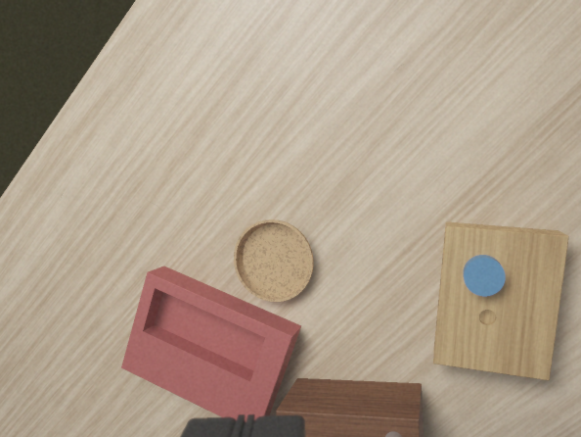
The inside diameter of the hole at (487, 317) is 1.0cm.
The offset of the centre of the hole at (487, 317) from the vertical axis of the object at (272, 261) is 14.5cm.
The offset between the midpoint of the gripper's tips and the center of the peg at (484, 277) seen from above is 7.8cm.
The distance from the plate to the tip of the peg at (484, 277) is 1.0cm.
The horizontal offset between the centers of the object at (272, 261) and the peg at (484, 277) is 13.9cm.
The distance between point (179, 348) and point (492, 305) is 21.9cm.
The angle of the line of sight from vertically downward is 18 deg.
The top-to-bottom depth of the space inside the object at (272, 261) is 0.8cm.
